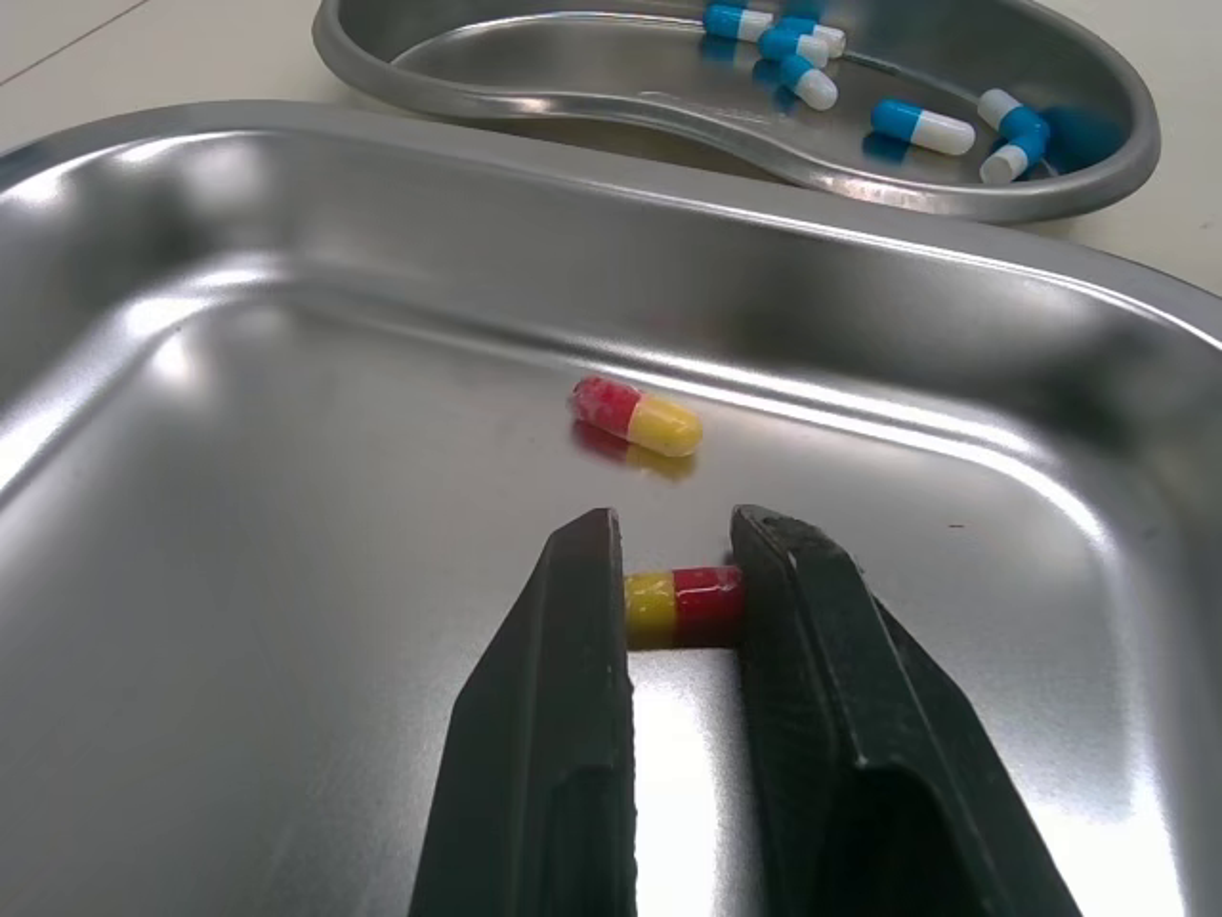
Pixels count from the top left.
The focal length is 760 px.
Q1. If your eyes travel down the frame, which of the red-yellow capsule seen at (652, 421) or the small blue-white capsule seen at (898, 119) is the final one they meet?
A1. the red-yellow capsule

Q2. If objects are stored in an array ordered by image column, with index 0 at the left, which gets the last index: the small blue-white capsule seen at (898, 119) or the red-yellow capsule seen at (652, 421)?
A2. the small blue-white capsule

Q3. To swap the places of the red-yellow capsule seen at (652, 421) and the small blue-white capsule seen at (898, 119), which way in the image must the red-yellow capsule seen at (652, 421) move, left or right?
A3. right

